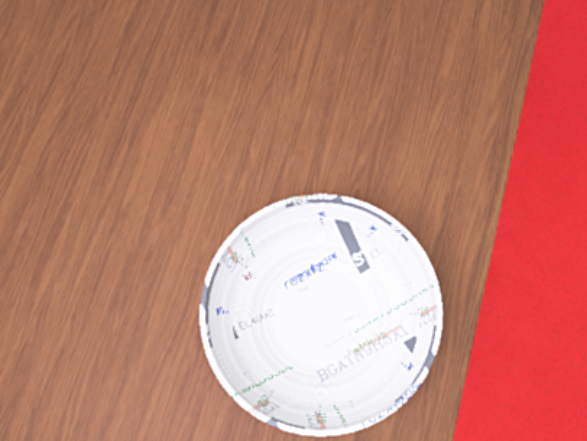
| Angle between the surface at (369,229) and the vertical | 35 deg |
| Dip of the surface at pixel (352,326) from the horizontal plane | 0 deg |
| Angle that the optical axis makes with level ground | 72 deg |
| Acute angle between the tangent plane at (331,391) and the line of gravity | 52 deg |
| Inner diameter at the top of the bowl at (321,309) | 24 centimetres |
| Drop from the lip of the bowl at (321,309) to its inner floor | 7 centimetres |
